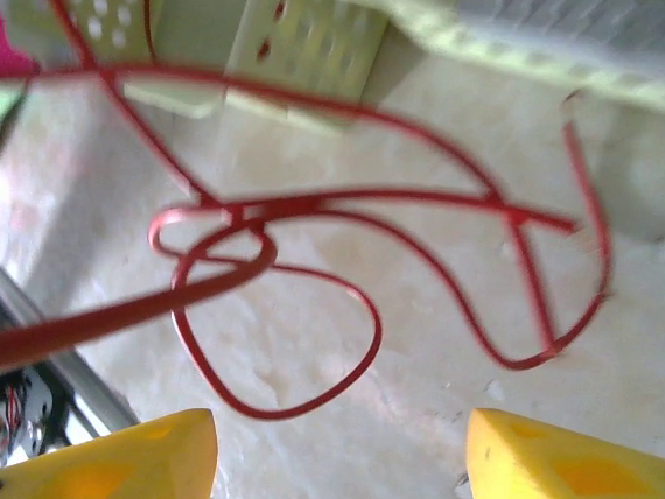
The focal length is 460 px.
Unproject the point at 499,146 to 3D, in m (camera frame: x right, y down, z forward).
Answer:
(0.067, -0.041, 0.182)

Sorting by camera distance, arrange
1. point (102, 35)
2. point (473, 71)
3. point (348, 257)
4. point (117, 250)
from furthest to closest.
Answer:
1. point (117, 250)
2. point (102, 35)
3. point (348, 257)
4. point (473, 71)

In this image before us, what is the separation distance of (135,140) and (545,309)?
0.288 metres

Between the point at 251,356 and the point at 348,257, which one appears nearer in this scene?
the point at 348,257

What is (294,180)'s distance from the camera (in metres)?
0.241

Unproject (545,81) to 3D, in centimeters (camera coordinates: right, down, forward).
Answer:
(8.1, -6.4, 17.4)

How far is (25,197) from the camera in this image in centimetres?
42.5

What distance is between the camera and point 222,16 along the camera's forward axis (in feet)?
0.916

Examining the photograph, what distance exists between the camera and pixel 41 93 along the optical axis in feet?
1.375

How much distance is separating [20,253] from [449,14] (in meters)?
0.448

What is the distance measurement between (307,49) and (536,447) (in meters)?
0.155

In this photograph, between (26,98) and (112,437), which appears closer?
(112,437)

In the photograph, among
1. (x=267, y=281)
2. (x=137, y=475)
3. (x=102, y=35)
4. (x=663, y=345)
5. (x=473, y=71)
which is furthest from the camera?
(x=102, y=35)

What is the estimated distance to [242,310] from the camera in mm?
257

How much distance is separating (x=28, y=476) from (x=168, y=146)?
0.268m

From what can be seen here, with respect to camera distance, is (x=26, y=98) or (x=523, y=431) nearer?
(x=523, y=431)

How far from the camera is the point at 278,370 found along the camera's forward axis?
9.40 inches

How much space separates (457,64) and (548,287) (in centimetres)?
9.9

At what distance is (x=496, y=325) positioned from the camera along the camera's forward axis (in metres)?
0.178

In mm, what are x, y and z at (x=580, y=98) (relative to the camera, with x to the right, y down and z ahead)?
(91, -55, 166)

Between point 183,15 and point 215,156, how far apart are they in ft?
0.335

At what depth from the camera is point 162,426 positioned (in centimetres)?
8.1

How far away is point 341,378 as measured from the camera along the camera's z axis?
217 mm
